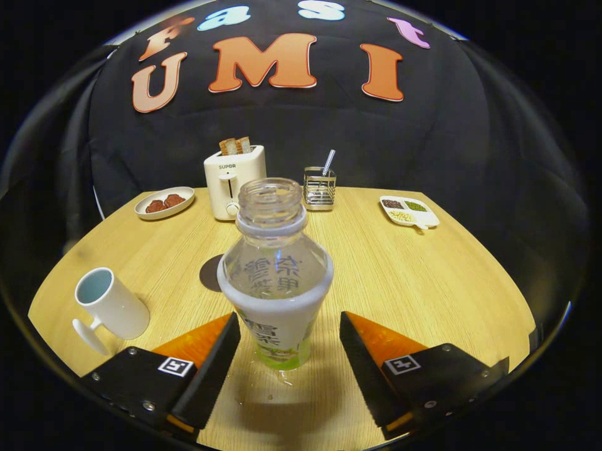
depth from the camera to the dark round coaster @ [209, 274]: 299 mm
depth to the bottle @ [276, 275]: 96 mm
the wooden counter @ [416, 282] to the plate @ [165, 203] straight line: 663 mm
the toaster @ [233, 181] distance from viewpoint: 393 mm
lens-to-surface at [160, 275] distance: 289 mm
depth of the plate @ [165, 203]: 517 mm
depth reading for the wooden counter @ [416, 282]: 287 mm
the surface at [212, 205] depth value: 447 mm
